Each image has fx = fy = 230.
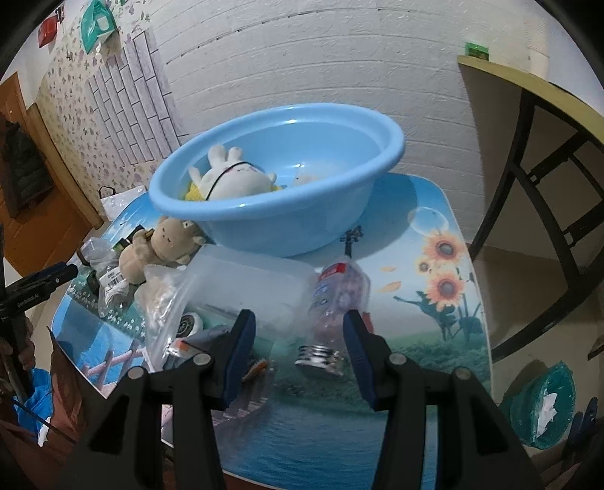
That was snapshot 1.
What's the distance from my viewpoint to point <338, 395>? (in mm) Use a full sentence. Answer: Point <338, 395> is at a depth of 134 millimetres.
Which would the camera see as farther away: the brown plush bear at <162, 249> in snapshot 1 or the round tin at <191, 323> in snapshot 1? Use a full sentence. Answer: Of the brown plush bear at <162, 249> in snapshot 1 and the round tin at <191, 323> in snapshot 1, the one farther from the camera is the brown plush bear.
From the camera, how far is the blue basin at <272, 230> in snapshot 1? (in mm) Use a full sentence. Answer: The blue basin at <272, 230> in snapshot 1 appears at a camera distance of 175 millimetres.
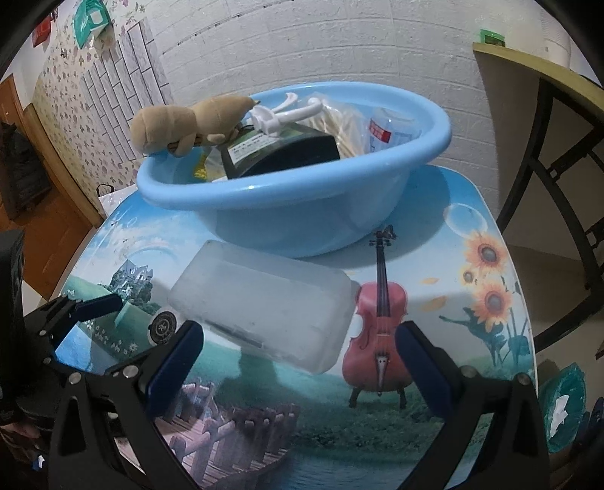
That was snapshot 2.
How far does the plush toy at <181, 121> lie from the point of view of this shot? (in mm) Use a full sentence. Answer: The plush toy at <181, 121> sits 151 millimetres from the camera.
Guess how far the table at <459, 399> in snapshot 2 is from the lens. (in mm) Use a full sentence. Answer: The estimated depth of the table at <459, 399> in snapshot 2 from the camera is 52 millimetres.
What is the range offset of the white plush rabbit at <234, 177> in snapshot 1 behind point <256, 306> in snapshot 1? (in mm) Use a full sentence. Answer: The camera's distance to the white plush rabbit at <234, 177> in snapshot 1 is greater than its distance to point <256, 306> in snapshot 1 by 64 millimetres.
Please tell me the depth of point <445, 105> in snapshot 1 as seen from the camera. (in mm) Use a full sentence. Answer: Point <445, 105> in snapshot 1 appears at a camera distance of 421 millimetres.
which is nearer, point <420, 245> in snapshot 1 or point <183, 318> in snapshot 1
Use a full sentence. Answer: For point <420, 245> in snapshot 1 versus point <183, 318> in snapshot 1, closer to the camera is point <183, 318> in snapshot 1.
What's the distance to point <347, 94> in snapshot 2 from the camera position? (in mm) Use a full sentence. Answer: The depth of point <347, 94> in snapshot 2 is 221 millimetres.
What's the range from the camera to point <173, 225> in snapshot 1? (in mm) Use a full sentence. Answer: By my estimate, point <173, 225> in snapshot 1 is 213 millimetres from the camera.
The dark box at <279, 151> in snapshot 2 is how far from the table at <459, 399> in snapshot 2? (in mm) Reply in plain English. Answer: Straight-line distance, the table at <459, 399> in snapshot 2 to the dark box at <279, 151> in snapshot 2: 130 millimetres.
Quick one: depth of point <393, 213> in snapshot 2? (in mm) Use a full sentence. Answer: Point <393, 213> in snapshot 2 has a depth from the camera of 197 millimetres.
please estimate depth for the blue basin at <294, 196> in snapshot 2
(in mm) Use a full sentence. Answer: The blue basin at <294, 196> in snapshot 2 has a depth from the camera of 83 millimetres.
